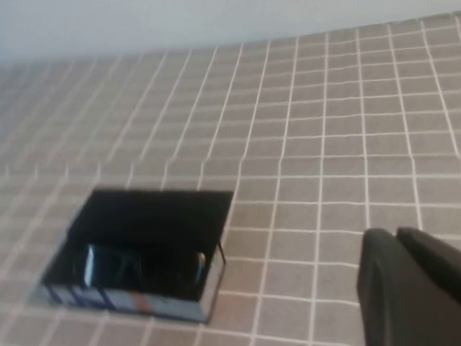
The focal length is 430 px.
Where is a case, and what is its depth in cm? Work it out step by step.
Location: (155, 216)
Edge pixels: (63, 238), (225, 258)
Span in pixels = √((225 − 63)² + (258 − 238)²) = 163 px
Actual span ≈ 17.0 cm
Depth = focal length × actual span / span in pixels = 430 × 17.0 / 163 = 44.8 cm
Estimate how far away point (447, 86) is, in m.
0.58
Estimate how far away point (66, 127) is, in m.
0.70
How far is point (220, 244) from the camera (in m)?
0.42
